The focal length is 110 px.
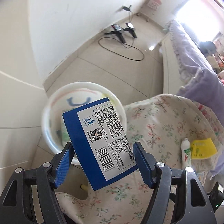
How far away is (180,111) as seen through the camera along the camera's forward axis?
12.26 inches

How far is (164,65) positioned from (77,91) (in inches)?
40.51

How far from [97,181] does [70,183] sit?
462 millimetres

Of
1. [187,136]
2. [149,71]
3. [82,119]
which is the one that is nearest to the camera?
[82,119]

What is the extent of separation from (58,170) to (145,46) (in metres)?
1.402

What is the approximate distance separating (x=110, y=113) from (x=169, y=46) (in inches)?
53.24

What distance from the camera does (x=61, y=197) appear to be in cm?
21.9

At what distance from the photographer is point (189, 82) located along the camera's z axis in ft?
1.029

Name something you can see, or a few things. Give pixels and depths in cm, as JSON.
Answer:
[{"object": "floral cloth", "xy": [156, 124], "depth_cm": 27.3}, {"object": "white bin", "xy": [50, 119], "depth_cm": 22.8}, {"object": "blue carton", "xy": [98, 143], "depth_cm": 10.5}]

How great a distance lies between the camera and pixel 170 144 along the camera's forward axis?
0.278 meters

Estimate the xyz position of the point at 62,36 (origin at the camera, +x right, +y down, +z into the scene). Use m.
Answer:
(-0.213, -0.343, 0.349)

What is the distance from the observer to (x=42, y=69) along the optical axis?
366 mm

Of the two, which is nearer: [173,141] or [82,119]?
[82,119]

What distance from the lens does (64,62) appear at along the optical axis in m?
0.532

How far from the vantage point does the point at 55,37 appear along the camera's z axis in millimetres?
310

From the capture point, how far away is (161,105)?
30.4 cm

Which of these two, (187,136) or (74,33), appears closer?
(187,136)

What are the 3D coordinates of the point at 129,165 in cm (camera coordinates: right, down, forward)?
(2.0, 5.9, 10.6)
